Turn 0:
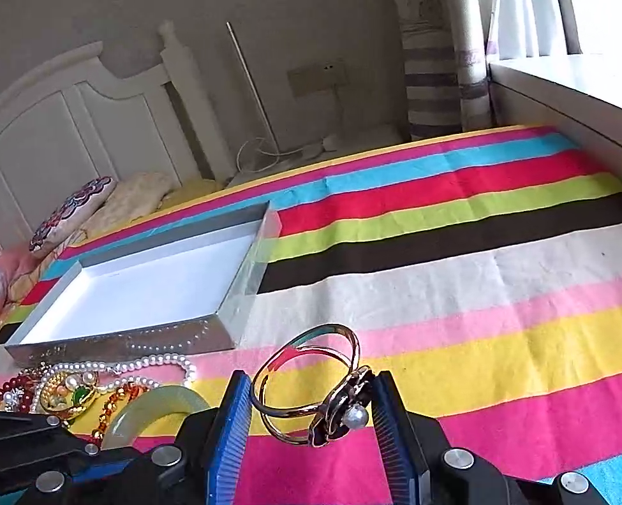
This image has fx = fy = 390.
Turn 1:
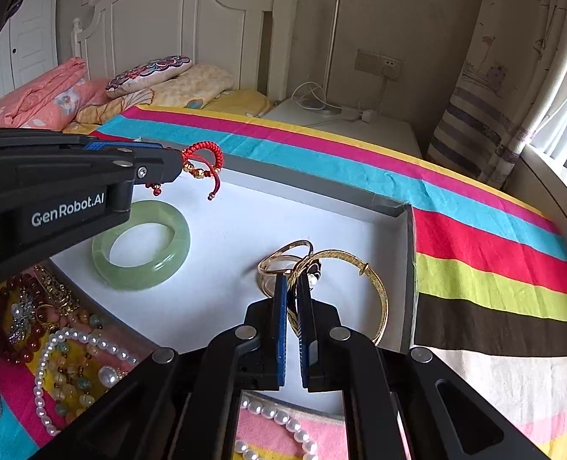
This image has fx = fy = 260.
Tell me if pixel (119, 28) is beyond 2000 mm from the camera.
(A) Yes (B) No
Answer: B
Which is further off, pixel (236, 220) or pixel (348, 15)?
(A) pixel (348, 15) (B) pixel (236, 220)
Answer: A
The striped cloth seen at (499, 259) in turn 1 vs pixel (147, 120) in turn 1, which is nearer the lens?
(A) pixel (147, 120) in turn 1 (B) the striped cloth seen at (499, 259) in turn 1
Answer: B
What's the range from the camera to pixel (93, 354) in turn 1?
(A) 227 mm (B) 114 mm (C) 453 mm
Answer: B
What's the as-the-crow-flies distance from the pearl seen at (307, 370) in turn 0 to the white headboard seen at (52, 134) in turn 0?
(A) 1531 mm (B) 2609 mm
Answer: A
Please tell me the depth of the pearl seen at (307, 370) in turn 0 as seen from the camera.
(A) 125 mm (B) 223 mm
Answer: B
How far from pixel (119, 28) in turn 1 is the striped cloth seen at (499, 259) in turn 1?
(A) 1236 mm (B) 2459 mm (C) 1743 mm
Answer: C
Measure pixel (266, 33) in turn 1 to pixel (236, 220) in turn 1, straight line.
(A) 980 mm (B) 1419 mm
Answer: A
